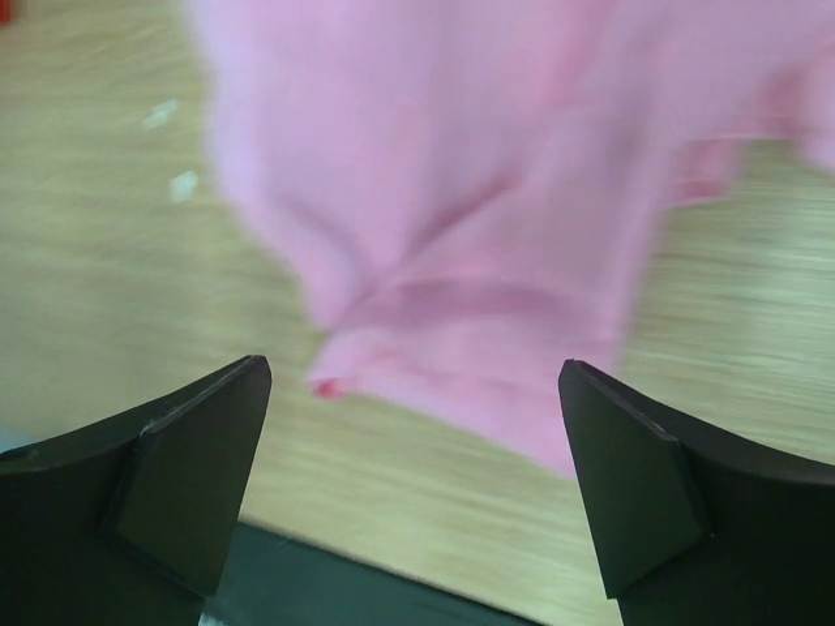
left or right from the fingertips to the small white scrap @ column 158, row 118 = left
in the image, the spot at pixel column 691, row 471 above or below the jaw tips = below
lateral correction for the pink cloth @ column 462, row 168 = right
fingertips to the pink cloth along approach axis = 12.4 cm
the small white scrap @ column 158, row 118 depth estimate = 30.6 cm
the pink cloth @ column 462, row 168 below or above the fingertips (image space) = above
